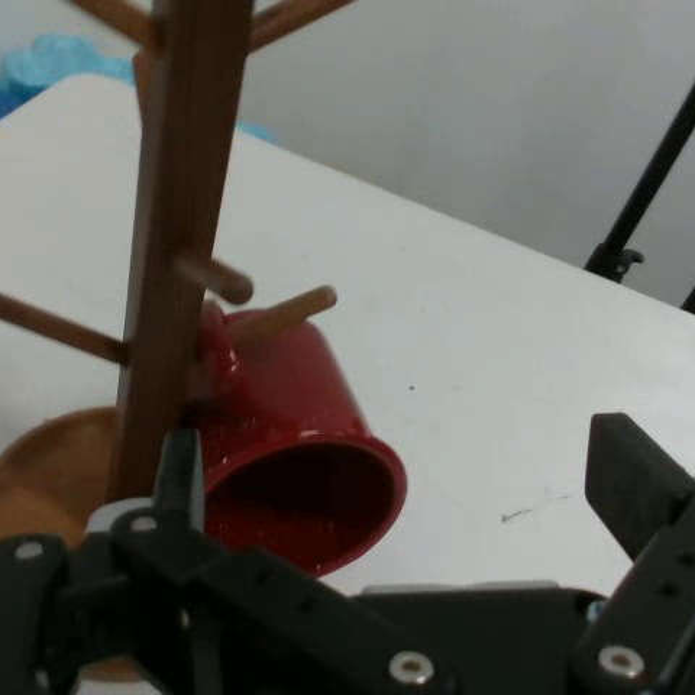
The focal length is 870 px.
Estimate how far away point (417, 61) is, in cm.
102.7
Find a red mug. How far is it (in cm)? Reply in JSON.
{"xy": [303, 484], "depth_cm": 43.0}
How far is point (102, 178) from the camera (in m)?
0.640
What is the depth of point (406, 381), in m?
0.554
